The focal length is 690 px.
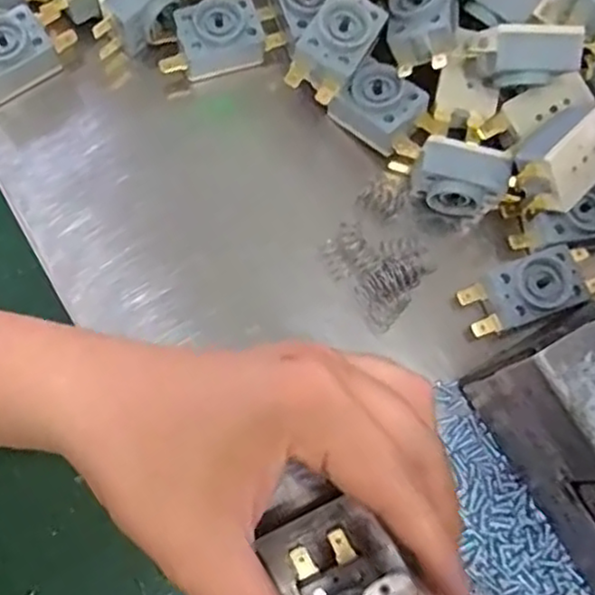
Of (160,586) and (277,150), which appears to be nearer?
(160,586)

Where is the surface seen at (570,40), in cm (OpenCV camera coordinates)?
(10.8, -10.2, 29.4)

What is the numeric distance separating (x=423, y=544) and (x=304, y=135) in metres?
0.192

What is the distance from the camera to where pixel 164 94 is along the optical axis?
0.330m

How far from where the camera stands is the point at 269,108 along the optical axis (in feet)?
1.076

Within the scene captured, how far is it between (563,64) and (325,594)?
0.747ft

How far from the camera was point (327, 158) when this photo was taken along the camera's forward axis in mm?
320

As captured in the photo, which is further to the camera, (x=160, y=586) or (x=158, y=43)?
(x=158, y=43)

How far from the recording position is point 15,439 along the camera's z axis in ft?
0.790

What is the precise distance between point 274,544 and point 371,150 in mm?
177

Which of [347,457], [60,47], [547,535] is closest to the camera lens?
[347,457]

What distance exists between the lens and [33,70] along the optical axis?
1.008 ft

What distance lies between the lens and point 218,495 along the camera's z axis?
209 mm

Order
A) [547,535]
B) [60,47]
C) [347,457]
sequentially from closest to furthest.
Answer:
[347,457] < [547,535] < [60,47]

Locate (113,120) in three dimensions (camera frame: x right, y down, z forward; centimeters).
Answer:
(-8.5, -8.1, 31.7)

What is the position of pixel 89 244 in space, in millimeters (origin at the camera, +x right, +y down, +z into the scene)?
(-91, -23, 298)

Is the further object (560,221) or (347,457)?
(560,221)

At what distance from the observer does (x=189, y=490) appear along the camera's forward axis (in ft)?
0.686

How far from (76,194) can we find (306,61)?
0.114 metres

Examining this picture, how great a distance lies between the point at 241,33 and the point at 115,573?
0.241 meters

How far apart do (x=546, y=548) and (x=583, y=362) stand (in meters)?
0.098

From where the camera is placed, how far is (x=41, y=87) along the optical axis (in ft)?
1.038

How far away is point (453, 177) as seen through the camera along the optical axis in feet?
0.976
